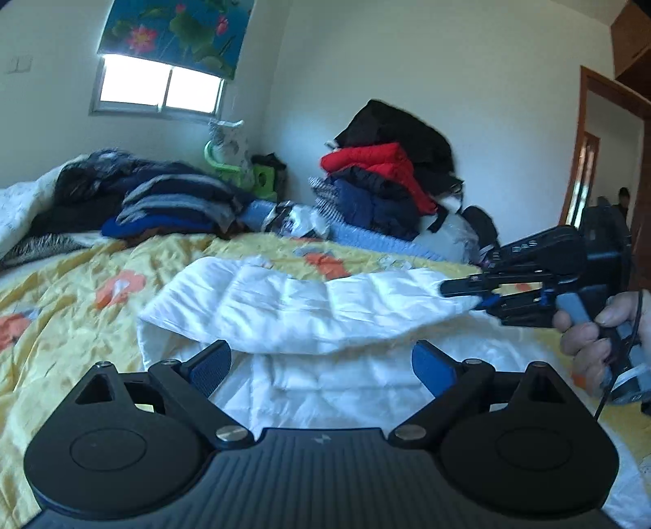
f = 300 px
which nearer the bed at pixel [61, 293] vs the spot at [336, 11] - The bed at pixel [61, 293]
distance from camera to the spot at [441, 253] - 1.68 metres
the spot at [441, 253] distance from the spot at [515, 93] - 1.37 metres
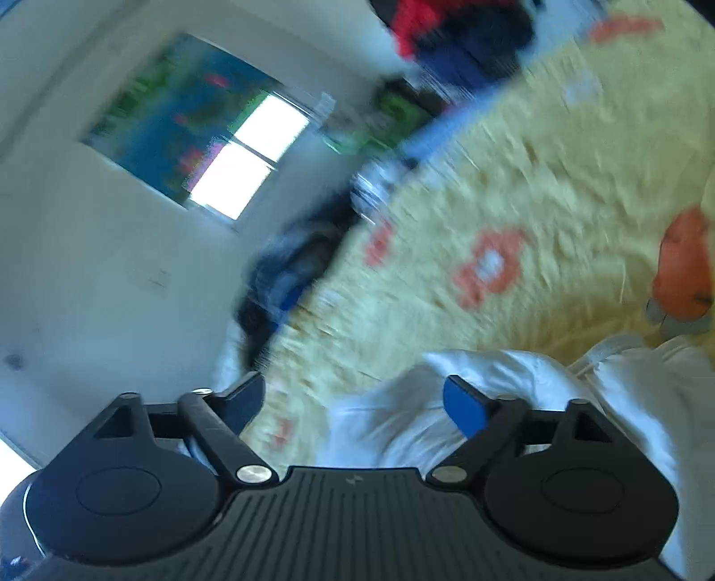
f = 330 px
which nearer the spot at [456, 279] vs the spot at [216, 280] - The spot at [456, 279]
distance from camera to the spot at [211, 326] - 2.17 metres
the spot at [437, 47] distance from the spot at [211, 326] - 2.15 metres
